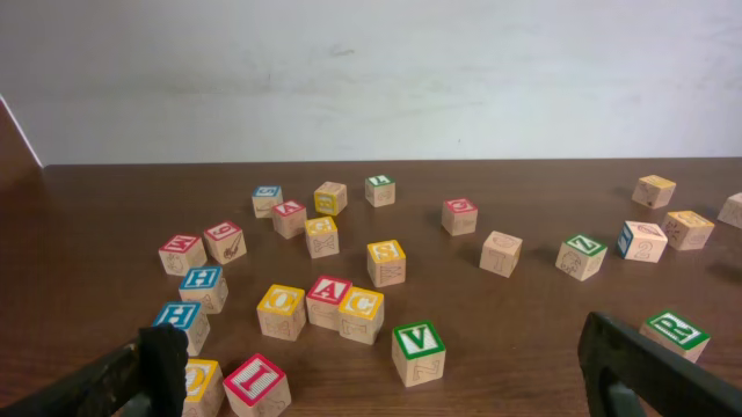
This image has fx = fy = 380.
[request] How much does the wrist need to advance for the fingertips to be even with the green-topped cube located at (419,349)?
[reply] 122 mm.
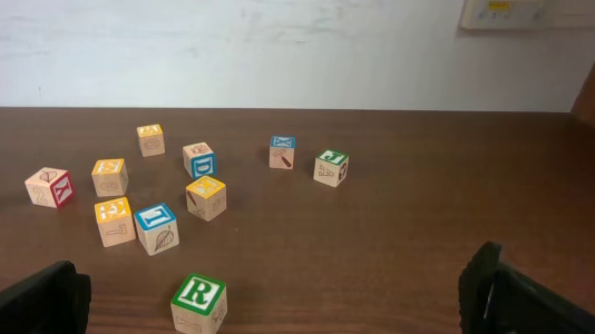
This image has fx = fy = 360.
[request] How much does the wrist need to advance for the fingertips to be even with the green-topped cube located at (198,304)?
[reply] 111 mm.
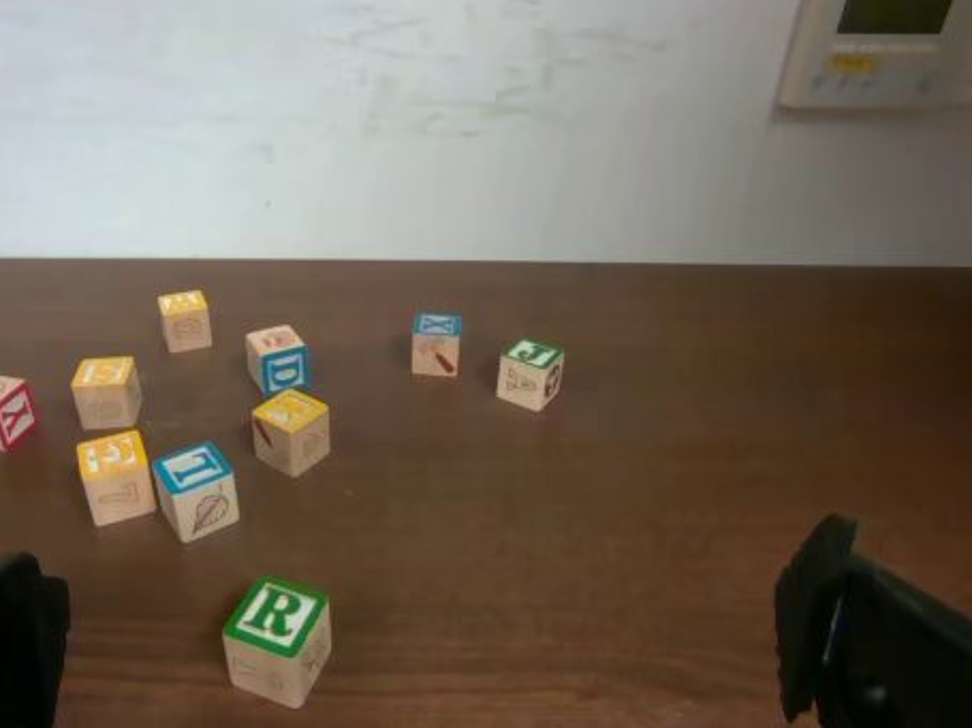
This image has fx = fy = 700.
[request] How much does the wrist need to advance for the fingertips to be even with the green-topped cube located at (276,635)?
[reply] 111 mm.
